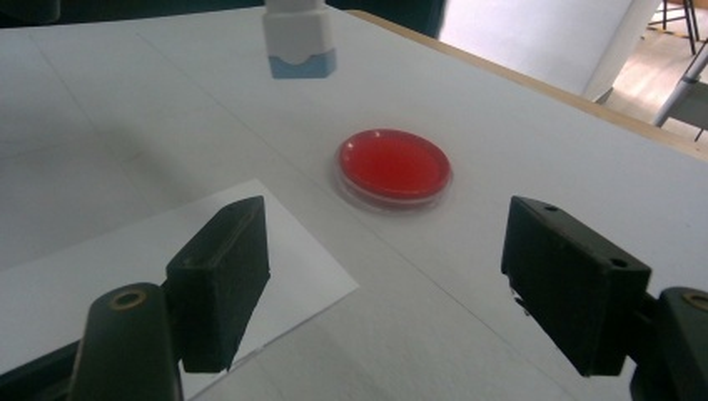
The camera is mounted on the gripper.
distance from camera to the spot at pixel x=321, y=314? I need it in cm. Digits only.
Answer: 16.8
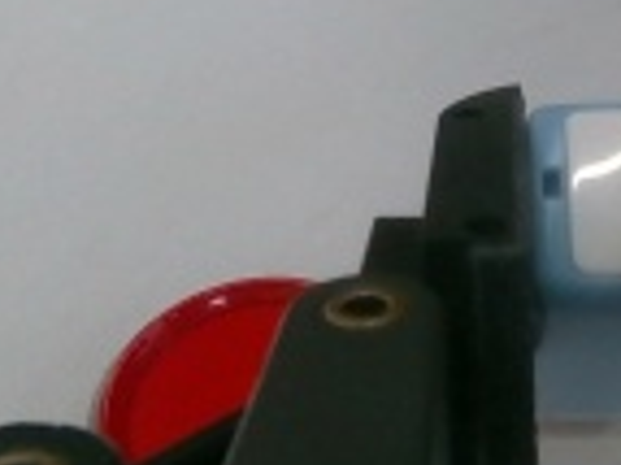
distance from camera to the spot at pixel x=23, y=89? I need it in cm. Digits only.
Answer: 34.0
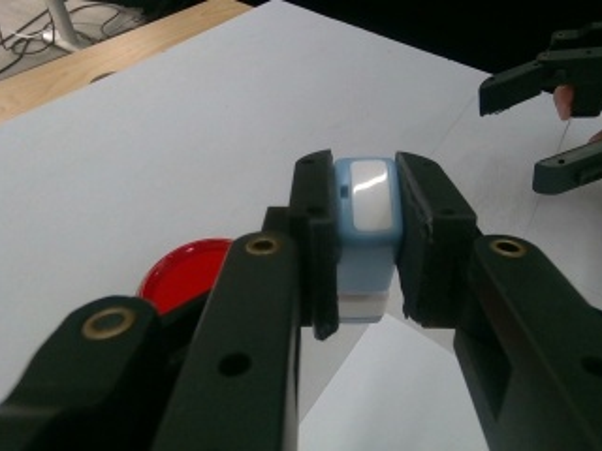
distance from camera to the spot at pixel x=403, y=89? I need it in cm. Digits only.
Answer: 40.6
